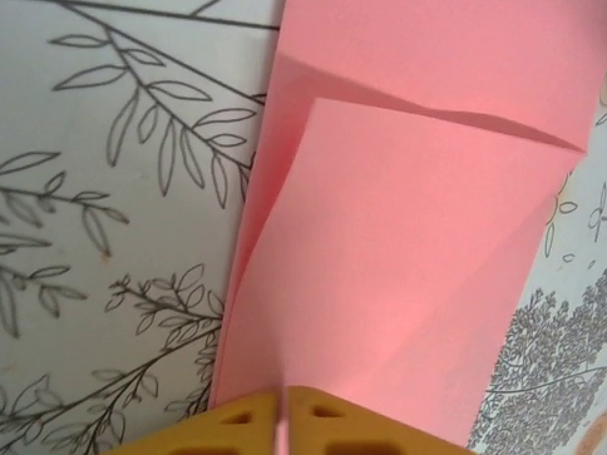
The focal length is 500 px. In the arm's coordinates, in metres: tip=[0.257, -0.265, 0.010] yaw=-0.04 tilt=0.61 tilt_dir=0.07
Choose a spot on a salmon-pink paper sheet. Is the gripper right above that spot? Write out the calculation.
Salmon-pink paper sheet: at (443, 54)
Spot straight below the gripper: (273, 404)
Offset right in the image ≈ 0.036 m
Offset up in the image ≈ 0.064 m
Image right, in the arm's axes = (cos(yaw), sin(yaw)) = (cos(-0.04), sin(-0.04)) = (0.999, -0.040)
Image up, in the arm's axes = (-sin(yaw), cos(yaw)) = (0.040, 0.999)
Move = offset right * image right + offset up * image up = 0.036 * (0.999, -0.040) + 0.064 * (0.040, 0.999) = (0.039, 0.062) m
Target = tip + move = (0.257, -0.265) + (0.039, 0.062) = (0.296, -0.203) m
Length of the move = sqrt(0.039^2 + 0.062^2) = 0.073 m
Lined up (within 0.02 m)? 0.073 >= 0.02, so no
